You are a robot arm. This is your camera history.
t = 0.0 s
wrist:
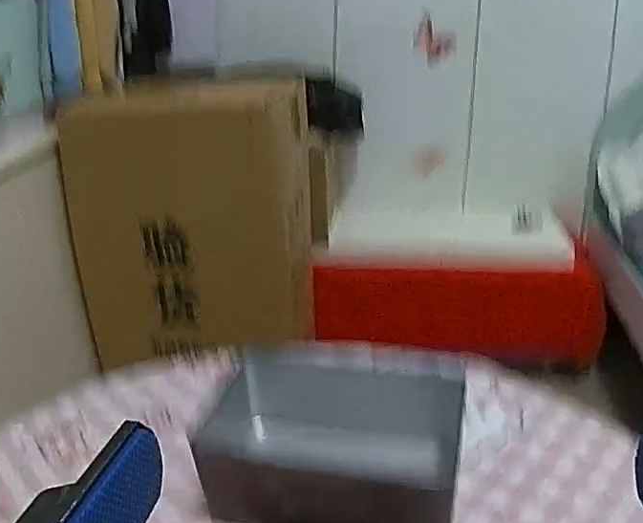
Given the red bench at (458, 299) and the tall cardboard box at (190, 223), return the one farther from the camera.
The red bench
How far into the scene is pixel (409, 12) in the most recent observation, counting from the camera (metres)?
1.50 meters
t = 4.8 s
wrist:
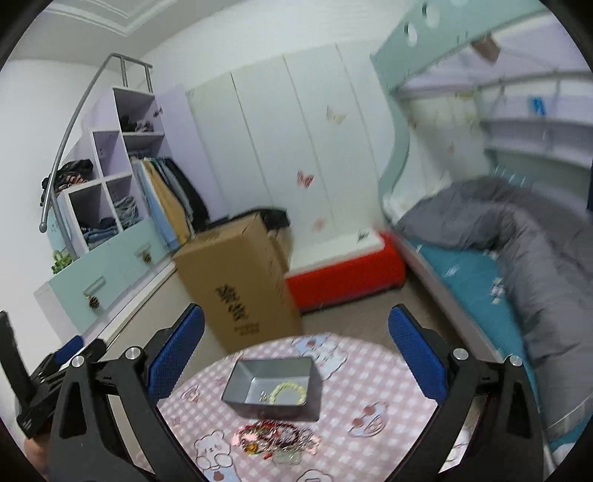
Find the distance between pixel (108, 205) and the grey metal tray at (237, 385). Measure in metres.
1.01 meters
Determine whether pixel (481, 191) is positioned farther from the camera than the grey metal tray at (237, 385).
Yes
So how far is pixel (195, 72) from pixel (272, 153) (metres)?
0.93 meters
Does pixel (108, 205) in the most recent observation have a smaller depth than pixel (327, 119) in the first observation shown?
Yes
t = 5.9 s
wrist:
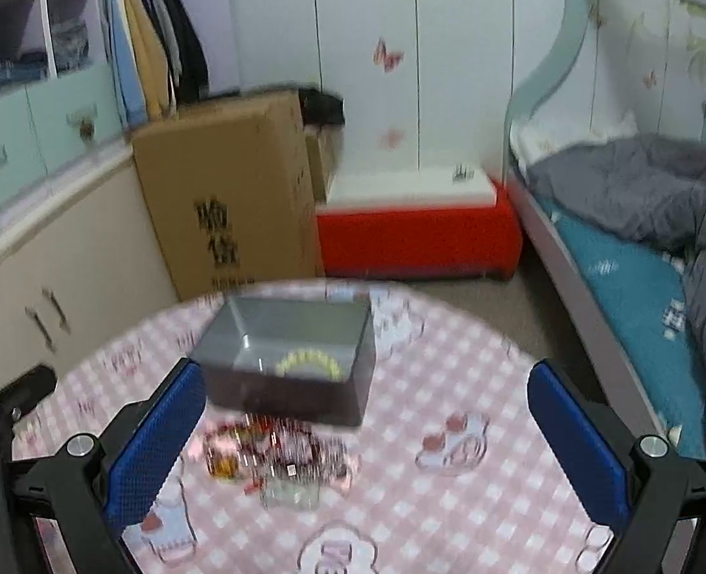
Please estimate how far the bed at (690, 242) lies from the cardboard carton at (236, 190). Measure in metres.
1.25 meters
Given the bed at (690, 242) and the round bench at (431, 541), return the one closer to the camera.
The round bench
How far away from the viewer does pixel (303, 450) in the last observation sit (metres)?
0.30 meters
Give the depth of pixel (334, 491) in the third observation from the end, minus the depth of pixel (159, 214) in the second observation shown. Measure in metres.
-0.81 meters
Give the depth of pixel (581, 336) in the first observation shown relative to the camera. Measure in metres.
1.44 meters
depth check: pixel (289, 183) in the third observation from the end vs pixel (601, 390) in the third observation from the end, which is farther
Pixel (601, 390) in the third observation from the end
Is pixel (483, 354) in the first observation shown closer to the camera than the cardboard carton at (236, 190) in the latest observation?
No
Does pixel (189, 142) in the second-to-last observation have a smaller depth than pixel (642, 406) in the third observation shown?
No
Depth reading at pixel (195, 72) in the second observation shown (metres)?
1.25 meters
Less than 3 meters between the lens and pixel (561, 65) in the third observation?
Yes
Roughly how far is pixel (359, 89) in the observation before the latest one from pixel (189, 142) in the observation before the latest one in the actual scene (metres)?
1.25 meters
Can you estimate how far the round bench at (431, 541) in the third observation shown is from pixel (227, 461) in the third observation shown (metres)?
0.17 meters
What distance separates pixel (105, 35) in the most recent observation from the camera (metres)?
0.87 meters
